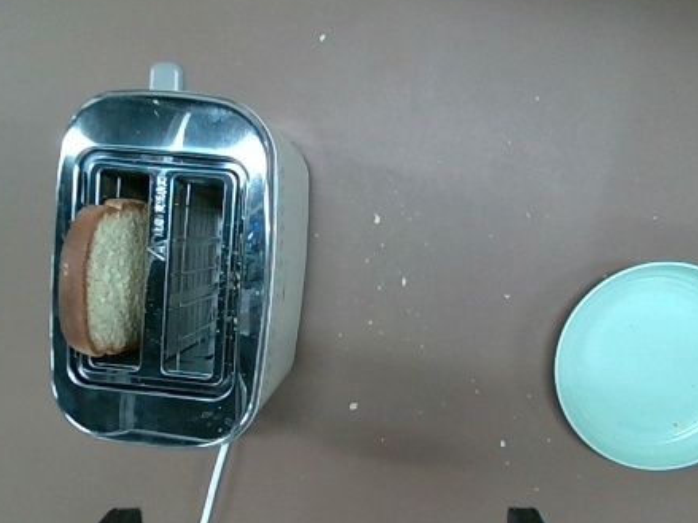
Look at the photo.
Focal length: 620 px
How far into the scene is the spot at pixel column 606, row 256, counting from the camera, in inches?
23.0 inches
From the camera, how far is the spot at pixel column 568, row 507, in inches?
23.5 inches
How much more remote from the camera is the spot at pixel column 312, row 156 than the spot at pixel column 159, row 174, in inches?
7.0 inches
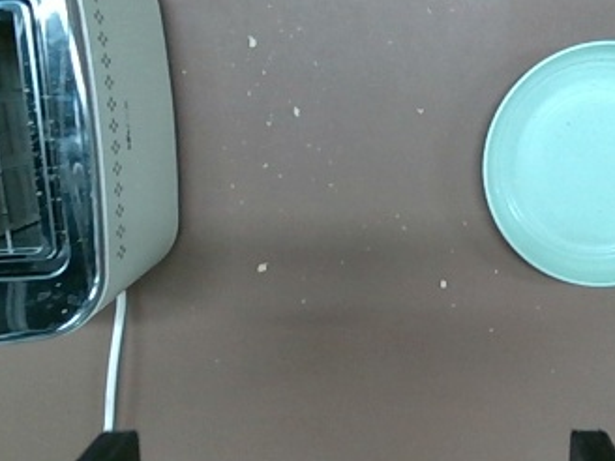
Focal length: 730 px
How far into the scene is the spot at pixel column 368, row 66, counting from the camera, in inches?
22.8 inches
From the camera, how far is the spot at pixel column 321, row 2, in inches?
22.5 inches
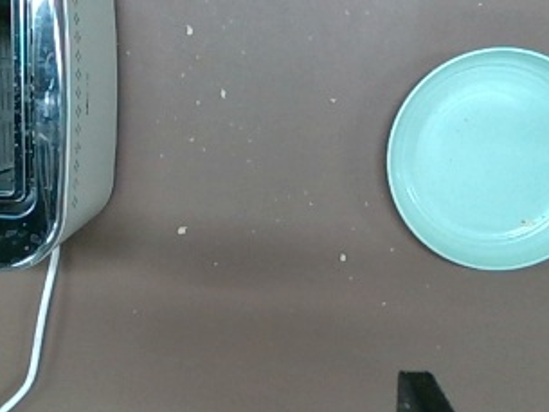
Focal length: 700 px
How far into the scene is the spot at pixel column 447, row 121, counting from the camera, in inches?
25.0 inches
From the camera, how far is the spot at pixel column 83, row 189, in inches?
20.8 inches
